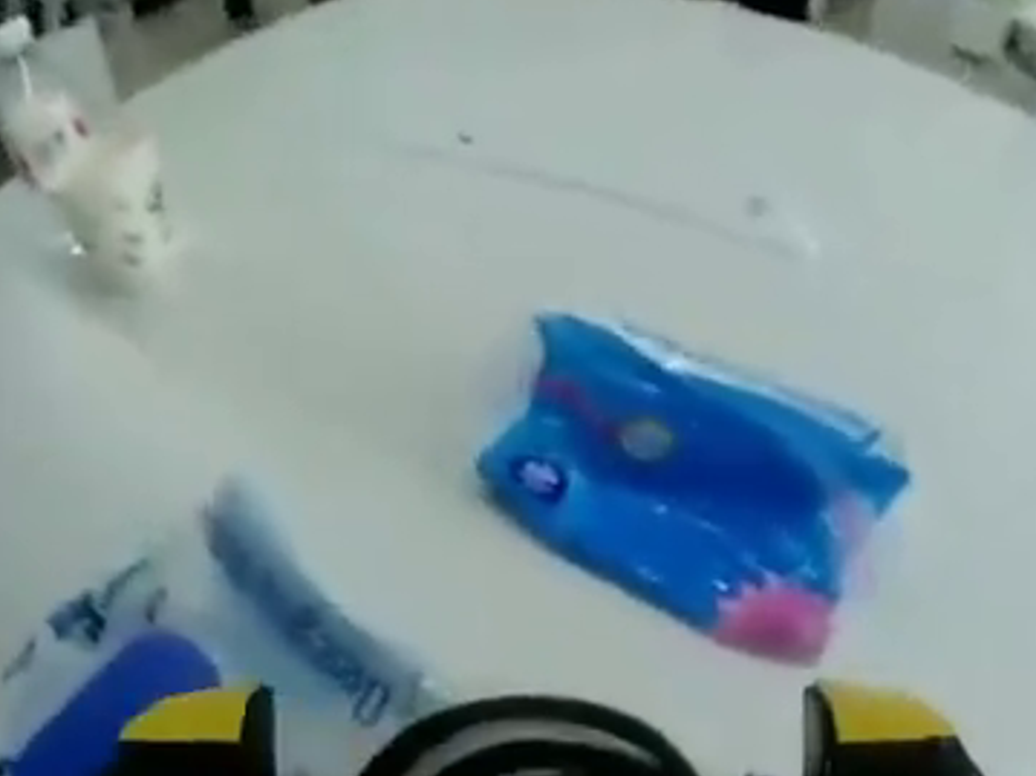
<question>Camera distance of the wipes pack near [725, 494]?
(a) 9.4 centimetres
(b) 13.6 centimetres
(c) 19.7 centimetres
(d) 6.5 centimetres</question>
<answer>c</answer>
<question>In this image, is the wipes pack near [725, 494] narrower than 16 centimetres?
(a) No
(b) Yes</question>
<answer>b</answer>
